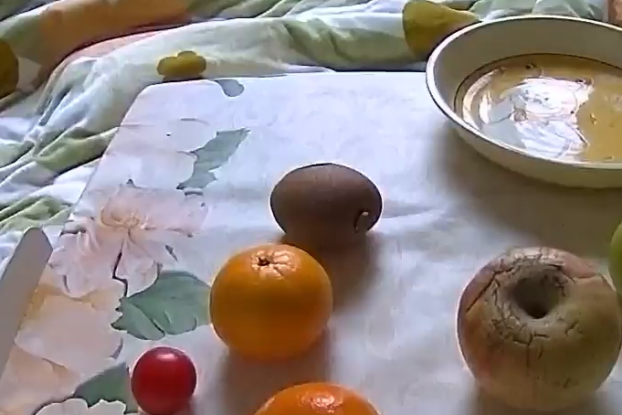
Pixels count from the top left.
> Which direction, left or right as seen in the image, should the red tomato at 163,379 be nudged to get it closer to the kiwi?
right
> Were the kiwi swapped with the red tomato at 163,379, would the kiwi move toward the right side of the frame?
no
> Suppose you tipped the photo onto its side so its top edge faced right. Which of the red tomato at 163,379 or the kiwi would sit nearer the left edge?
the red tomato
